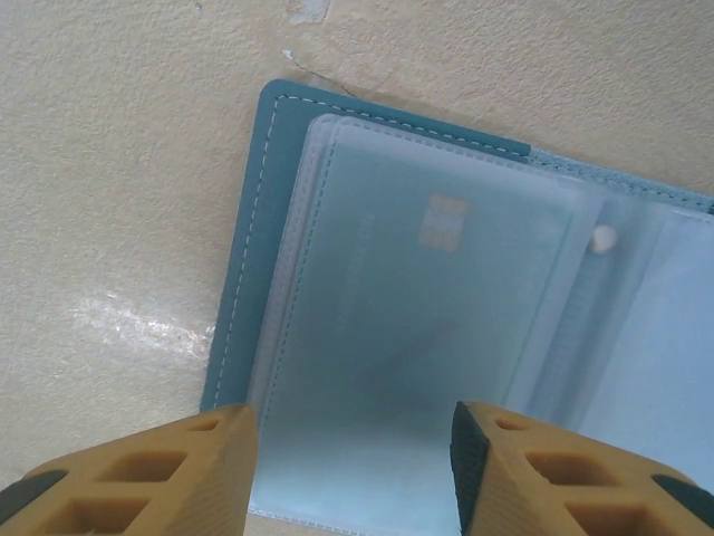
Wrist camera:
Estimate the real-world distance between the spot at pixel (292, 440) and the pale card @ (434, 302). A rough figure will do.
about 5 cm

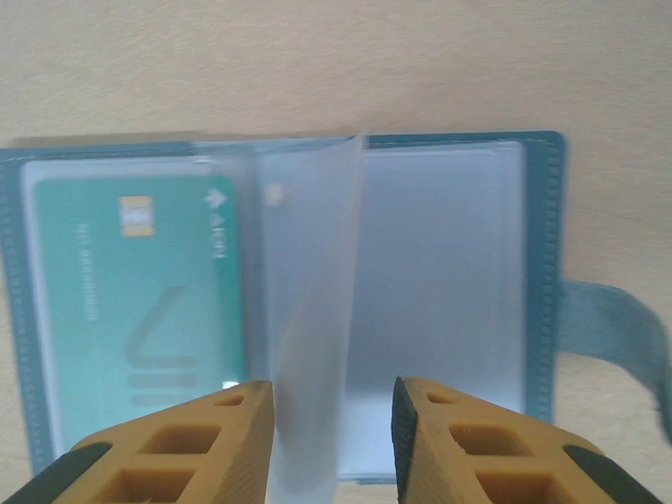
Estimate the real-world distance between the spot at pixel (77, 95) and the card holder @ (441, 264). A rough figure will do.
about 12 cm

